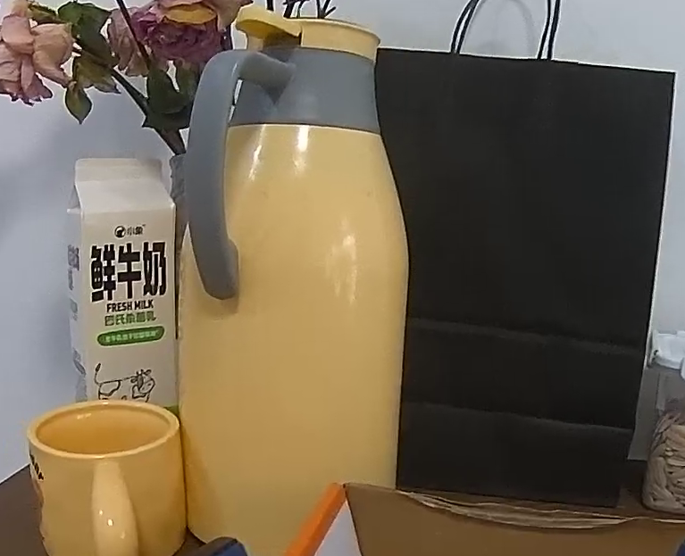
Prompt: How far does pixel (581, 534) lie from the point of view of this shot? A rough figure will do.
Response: around 30 cm

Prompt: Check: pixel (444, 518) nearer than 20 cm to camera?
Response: no

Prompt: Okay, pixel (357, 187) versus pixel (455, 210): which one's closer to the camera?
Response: pixel (357, 187)

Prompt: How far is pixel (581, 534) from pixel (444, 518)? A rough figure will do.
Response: around 7 cm

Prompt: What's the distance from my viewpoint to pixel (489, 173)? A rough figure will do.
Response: around 47 cm

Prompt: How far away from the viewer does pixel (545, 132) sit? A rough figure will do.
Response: around 45 cm

